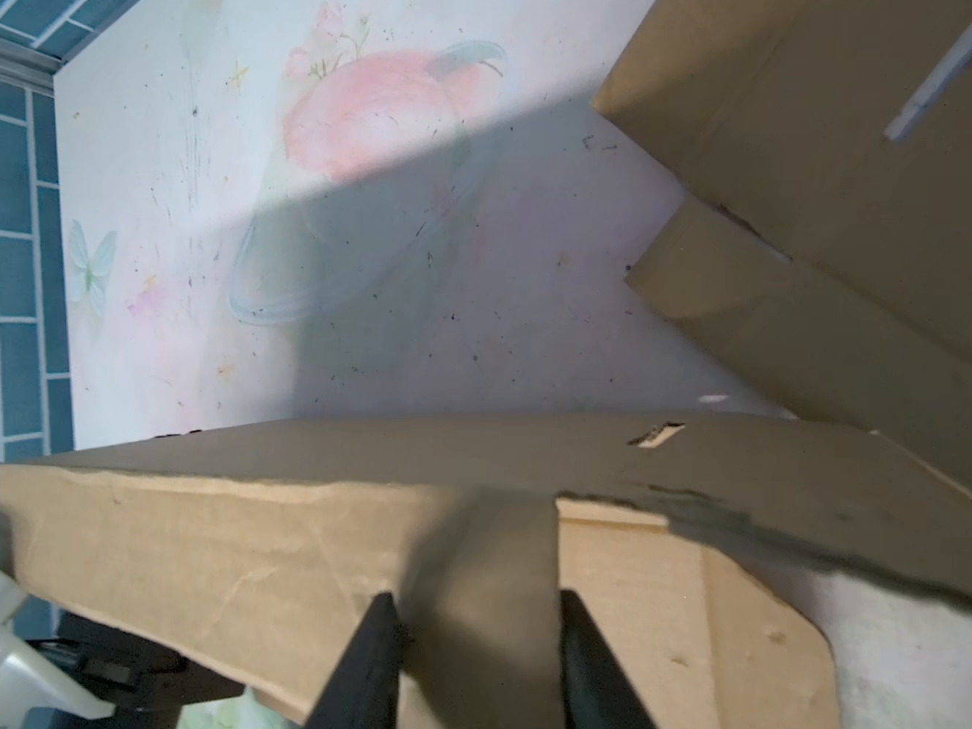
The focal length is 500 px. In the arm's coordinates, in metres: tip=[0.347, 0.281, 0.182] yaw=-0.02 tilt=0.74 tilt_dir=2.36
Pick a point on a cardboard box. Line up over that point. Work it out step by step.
Cardboard box: pixel (905, 255)
Where the gripper would land: (463, 617)
Offset right in the image ≈ 0.089 m
Offset up in the image ≈ 0.079 m
Image right, in the arm's axes = (cos(yaw), sin(yaw)) = (cos(-0.02), sin(-0.02)) = (1.000, -0.020)
Image up, in the arm's axes = (-sin(yaw), cos(yaw)) = (0.020, 1.000)
Move = offset right × image right + offset up × image up = 0.089 × (1.000, -0.020) + 0.079 × (0.020, 1.000) = (0.091, 0.077) m
New position = tip + move = (0.347, 0.281) + (0.091, 0.077) = (0.438, 0.358) m
Distance to move = √(0.091² + 0.077²) = 0.119 m
Lined up already (within 0.02 m)? 0.119 ≥ 0.02, so no
